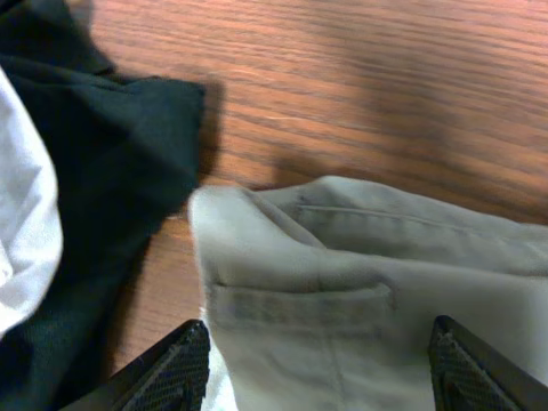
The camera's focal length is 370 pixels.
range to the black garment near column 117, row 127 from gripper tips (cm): 11.7
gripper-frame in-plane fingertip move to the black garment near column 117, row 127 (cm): left by 7.9 / up by 3.5
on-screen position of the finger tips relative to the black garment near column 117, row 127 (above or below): below
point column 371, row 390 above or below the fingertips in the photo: below
